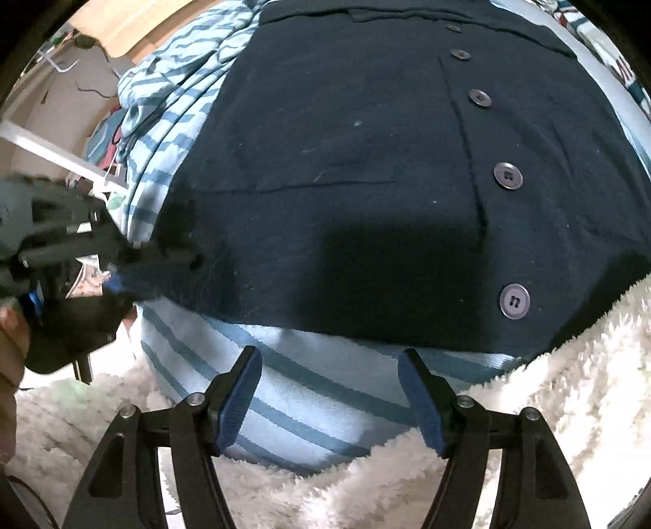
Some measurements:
pixel <418, 389> camera distance	9 cm
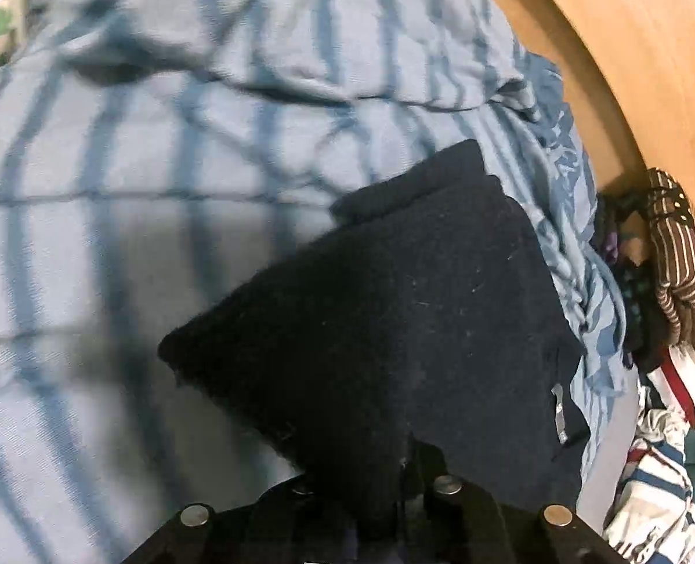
pixel <681, 367> camera distance	46 cm
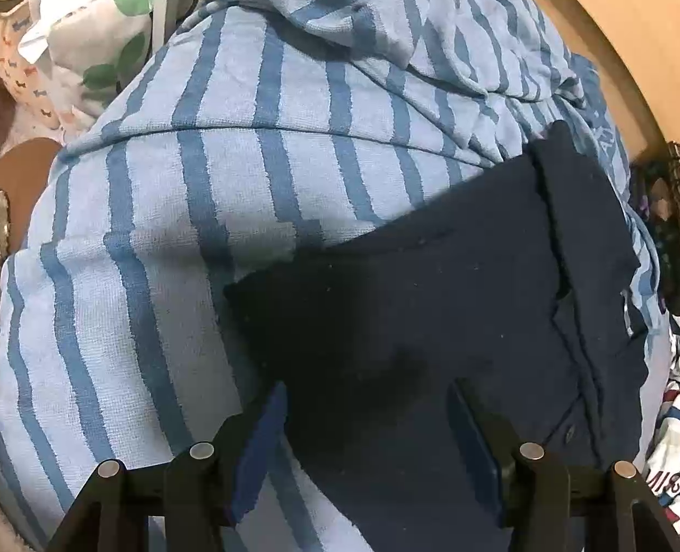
pixel <425, 484> camera distance	17 cm
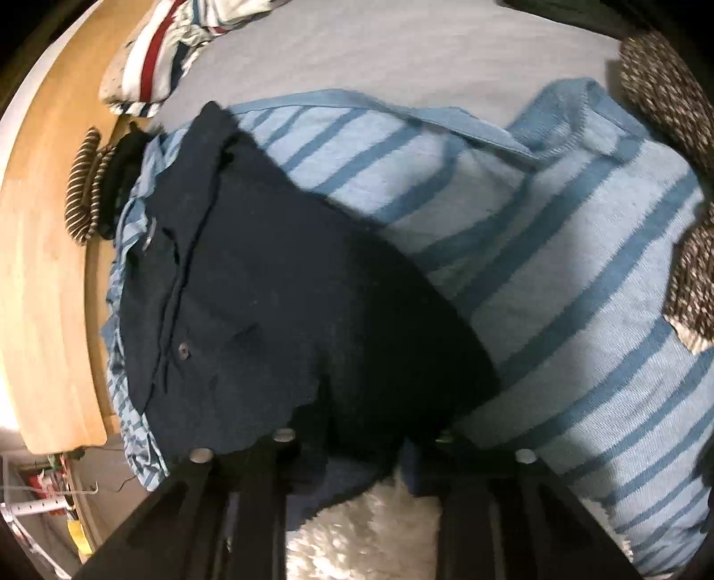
pixel <371, 84> camera distance	14 cm
